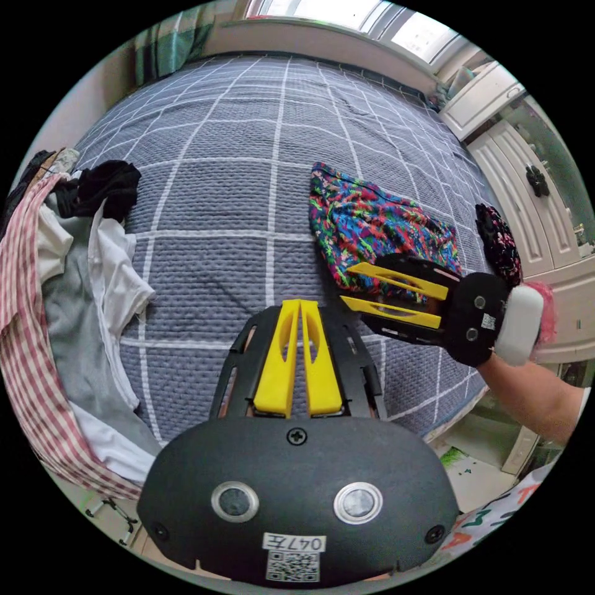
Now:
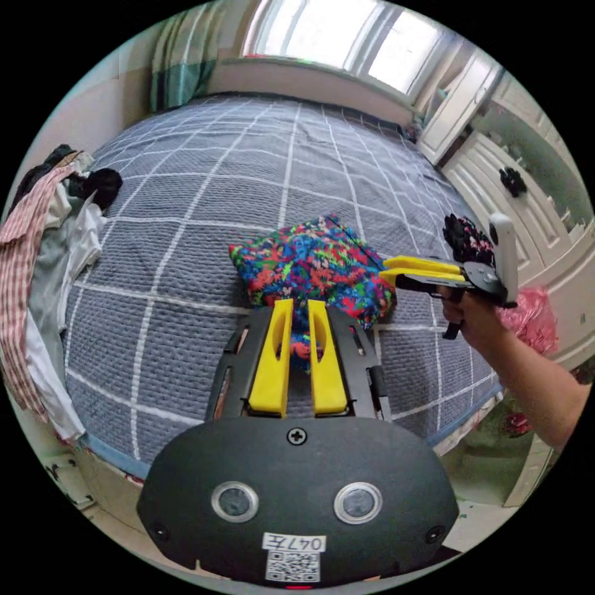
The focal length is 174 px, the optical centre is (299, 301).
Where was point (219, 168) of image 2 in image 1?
[280, 152]
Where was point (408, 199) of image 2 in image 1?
[452, 190]
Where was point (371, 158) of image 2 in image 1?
[413, 138]
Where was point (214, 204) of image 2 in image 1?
[299, 209]
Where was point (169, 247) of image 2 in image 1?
[267, 275]
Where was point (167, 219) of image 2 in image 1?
[244, 232]
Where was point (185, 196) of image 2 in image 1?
[254, 194]
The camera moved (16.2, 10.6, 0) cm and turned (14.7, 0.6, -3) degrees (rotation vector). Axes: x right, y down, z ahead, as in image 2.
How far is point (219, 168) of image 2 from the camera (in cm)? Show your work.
Match in image 1: (280, 152)
Lens distortion: too large to triangulate
Depth by eye ≈ 30.9 cm
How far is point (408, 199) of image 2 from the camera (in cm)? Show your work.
Match in image 1: (452, 190)
Lens distortion: too large to triangulate
Depth by eye ≈ 47.6 cm
